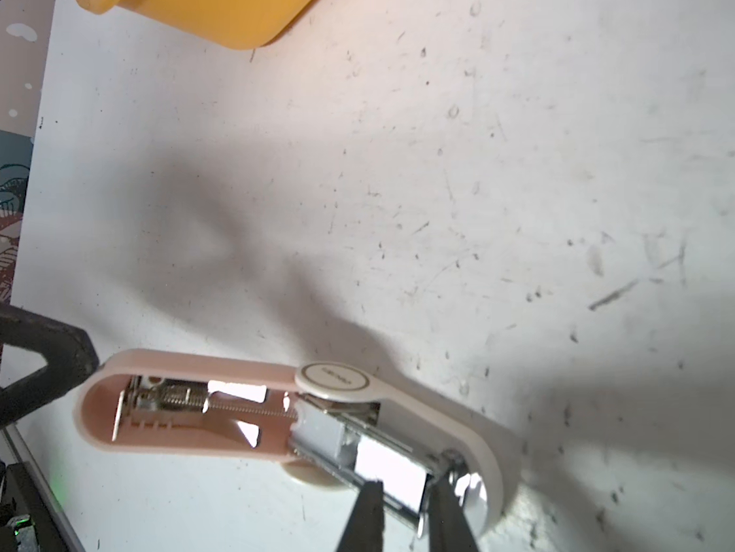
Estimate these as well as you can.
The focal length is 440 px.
Question: which one closer to camera, point 678,263 or point 208,281?
Answer: point 678,263

Question: what depth is point 257,164 at
In millimeters, please. Number only.
Answer: 197

Question: How far into the scene is point 605,267, counting from the camera, in millimeters? Number only.
Answer: 97

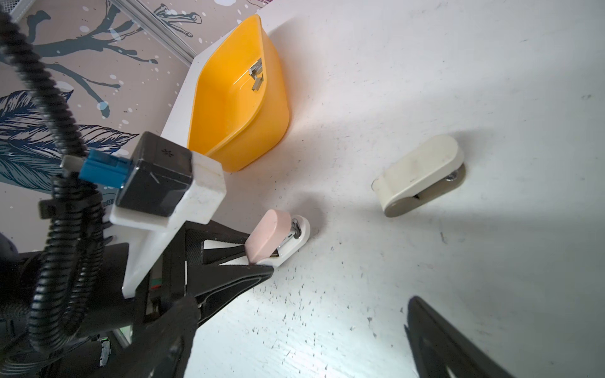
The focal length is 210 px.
Question: which one closer to camera, point 61,285 or point 358,317?
Answer: point 61,285

Question: what depth is point 514,177 at
In millimeters, please. Number only.
Answer: 146

Question: How far into the scene is point 450,31, counting from the camera, in millimeters? Number only.
Answer: 211

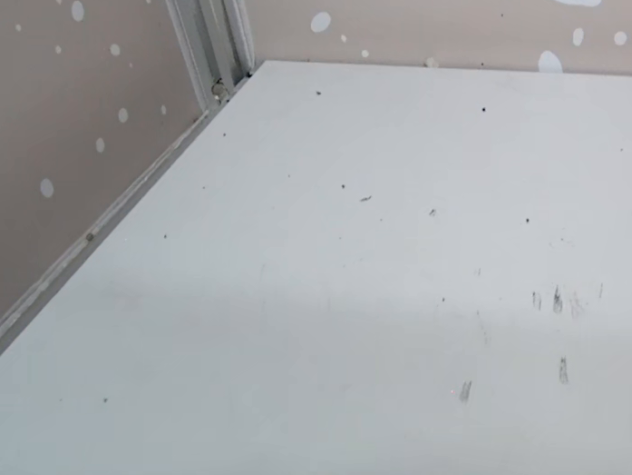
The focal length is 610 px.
Question: which one closer to camera, point 626,469 or point 400,92?
Answer: point 626,469

Question: what depth is point 238,386 at
In millimeters, please. Number only.
Answer: 260

Question: How far into the scene is point 555,380, counting from the camera, in millimeters? Number only.
Answer: 225

